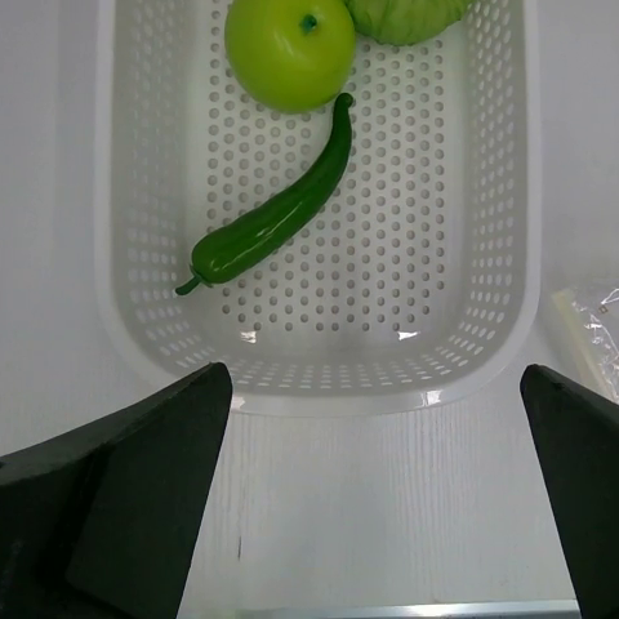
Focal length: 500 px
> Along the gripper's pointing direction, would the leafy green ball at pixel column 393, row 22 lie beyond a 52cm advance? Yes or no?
No
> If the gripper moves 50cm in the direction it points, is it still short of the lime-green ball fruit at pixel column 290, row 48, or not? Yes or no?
No
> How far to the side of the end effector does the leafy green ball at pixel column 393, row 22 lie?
That's 0.5cm right.
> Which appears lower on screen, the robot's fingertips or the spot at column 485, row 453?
The spot at column 485, row 453 is lower in the photo.
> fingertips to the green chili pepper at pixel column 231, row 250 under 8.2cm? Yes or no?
No
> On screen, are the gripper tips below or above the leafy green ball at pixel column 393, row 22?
In the camera image, the gripper tips are below the leafy green ball at pixel column 393, row 22.
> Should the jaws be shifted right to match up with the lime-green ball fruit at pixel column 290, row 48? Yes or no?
No
